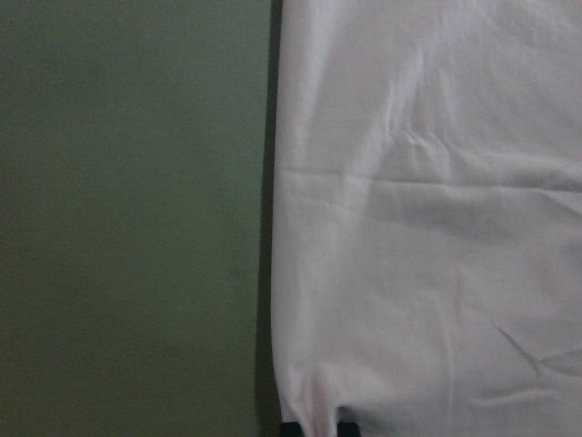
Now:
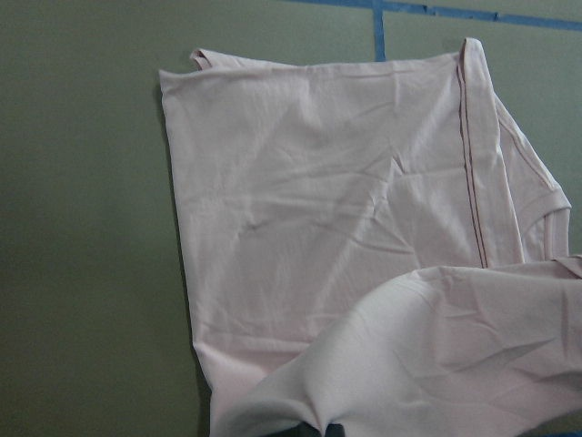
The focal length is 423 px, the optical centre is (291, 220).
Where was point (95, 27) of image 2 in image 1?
out of view
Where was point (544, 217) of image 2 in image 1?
out of view
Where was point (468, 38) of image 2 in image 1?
out of view
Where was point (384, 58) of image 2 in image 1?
out of view
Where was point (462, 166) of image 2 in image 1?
out of view
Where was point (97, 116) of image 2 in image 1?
out of view
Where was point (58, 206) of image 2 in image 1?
out of view
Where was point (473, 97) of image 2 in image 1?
out of view
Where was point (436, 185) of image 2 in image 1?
out of view
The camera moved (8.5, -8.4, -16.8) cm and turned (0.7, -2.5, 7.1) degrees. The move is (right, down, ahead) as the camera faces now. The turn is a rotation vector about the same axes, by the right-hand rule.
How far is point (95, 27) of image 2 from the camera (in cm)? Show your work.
Same point in image 1: out of view, so can't triangulate
Depth ≈ 34.9 cm
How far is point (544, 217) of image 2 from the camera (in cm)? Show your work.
Same point in image 1: out of view, so can't triangulate
Depth ≈ 40.1 cm
